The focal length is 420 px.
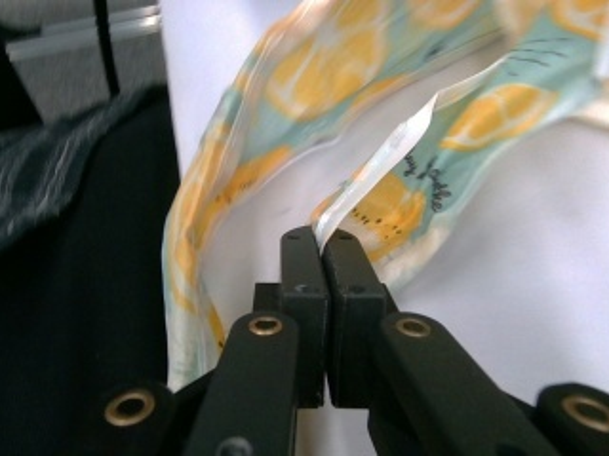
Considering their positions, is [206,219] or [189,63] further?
[189,63]

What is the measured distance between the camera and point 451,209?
116 millimetres

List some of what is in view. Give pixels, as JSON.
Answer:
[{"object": "bag", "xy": [299, 86]}]

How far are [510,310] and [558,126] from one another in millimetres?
66

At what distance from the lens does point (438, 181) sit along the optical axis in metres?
0.114

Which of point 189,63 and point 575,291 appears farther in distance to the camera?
point 189,63

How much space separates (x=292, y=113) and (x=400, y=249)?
4.9 cm

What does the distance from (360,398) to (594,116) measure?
0.386 ft

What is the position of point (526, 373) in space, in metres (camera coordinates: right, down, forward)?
(0.060, 0.040, 0.117)

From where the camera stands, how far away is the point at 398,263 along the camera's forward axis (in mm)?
111

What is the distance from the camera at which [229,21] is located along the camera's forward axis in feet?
0.574

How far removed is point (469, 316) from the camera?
124 mm

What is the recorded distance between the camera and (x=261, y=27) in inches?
6.72

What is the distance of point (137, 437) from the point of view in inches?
1.94

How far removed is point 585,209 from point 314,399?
111mm

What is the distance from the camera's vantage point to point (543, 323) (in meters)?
0.122

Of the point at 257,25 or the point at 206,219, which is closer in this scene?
the point at 206,219

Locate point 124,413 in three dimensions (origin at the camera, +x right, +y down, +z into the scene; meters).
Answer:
(-0.024, 0.025, 0.054)
